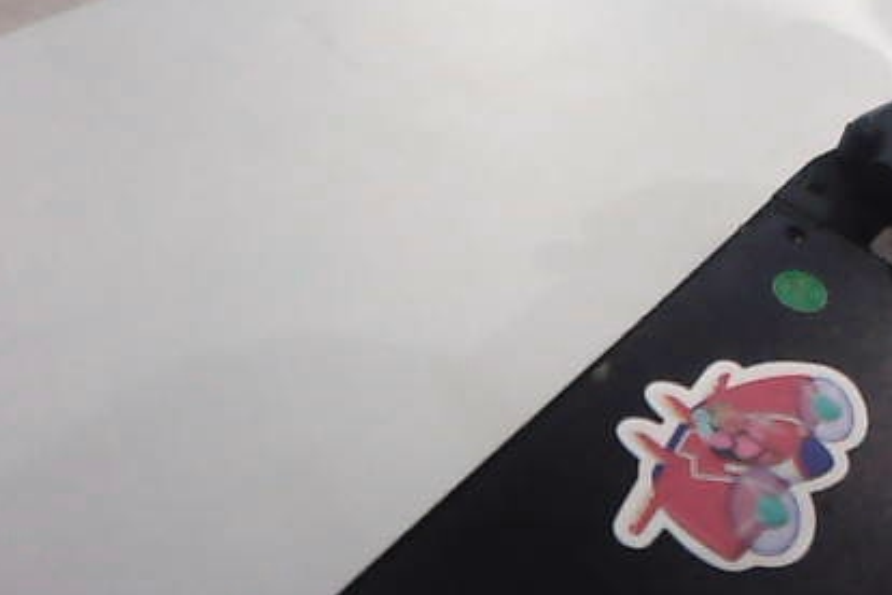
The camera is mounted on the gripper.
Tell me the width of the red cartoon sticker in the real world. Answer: Roughly 3 centimetres
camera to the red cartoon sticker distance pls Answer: Roughly 16 centimetres
